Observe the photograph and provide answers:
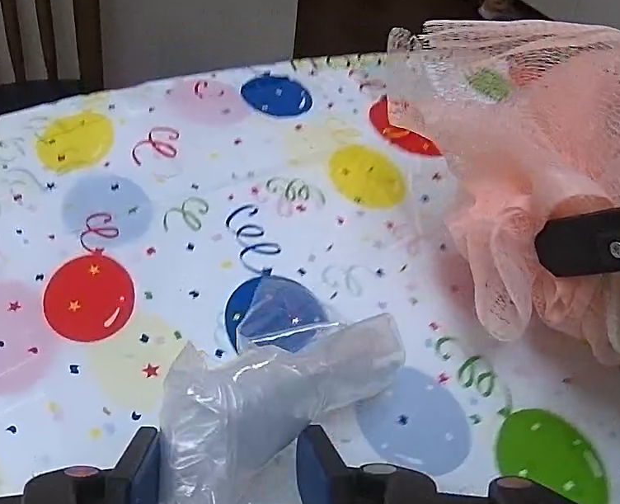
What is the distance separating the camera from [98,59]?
87.8cm

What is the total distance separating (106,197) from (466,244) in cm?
15.1

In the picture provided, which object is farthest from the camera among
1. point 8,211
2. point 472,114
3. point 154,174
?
point 154,174

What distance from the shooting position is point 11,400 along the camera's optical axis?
0.18 meters

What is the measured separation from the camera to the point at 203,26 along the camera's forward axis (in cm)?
105.2

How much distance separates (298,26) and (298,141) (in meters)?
1.80

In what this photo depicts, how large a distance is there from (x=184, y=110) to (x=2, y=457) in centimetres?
19.3

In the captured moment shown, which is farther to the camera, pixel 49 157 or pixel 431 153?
pixel 431 153

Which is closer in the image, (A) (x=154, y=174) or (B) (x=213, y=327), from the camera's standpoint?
(B) (x=213, y=327)

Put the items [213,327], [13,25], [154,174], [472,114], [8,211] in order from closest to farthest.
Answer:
[472,114]
[213,327]
[8,211]
[154,174]
[13,25]

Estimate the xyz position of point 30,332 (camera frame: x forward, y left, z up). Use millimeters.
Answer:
(204, 100, -28)

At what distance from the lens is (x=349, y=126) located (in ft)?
1.02

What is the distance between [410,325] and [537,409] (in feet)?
0.19

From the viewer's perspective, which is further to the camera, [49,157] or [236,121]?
[236,121]

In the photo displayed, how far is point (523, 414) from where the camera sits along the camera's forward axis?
0.687ft

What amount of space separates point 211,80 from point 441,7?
216.7cm

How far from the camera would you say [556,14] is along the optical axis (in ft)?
6.17

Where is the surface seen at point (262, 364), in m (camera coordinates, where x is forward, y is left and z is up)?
(0.139, 0.011, -0.025)

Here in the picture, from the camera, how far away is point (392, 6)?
2181 mm

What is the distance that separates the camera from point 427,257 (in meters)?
0.26

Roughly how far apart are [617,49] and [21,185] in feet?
0.82

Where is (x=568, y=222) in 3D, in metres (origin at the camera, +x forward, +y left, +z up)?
(0.171, -0.076, 0.009)

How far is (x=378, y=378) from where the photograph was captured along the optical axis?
0.646ft
